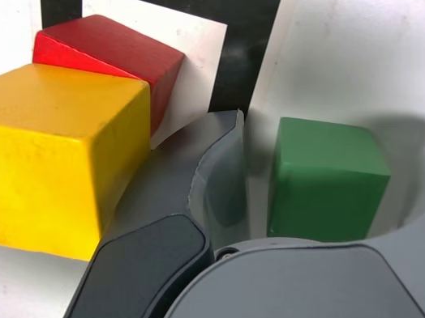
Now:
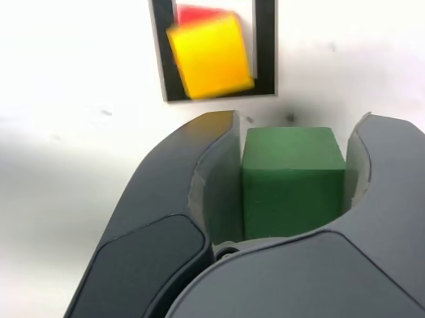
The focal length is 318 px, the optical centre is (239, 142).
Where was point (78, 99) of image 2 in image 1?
out of view
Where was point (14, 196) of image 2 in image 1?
out of view
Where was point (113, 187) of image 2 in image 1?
out of view
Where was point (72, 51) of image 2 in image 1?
out of view
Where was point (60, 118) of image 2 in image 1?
out of view
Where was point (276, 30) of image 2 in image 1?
[250, 108]
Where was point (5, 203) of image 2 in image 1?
out of view
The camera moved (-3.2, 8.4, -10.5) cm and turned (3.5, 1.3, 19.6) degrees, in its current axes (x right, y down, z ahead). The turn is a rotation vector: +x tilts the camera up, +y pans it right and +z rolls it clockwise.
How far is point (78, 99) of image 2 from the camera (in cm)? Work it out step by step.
In image 1: out of view, so can't triangulate
Estimated depth: about 26.5 cm
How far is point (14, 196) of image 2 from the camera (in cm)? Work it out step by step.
In image 1: out of view, so can't triangulate
Estimated depth: about 30.0 cm
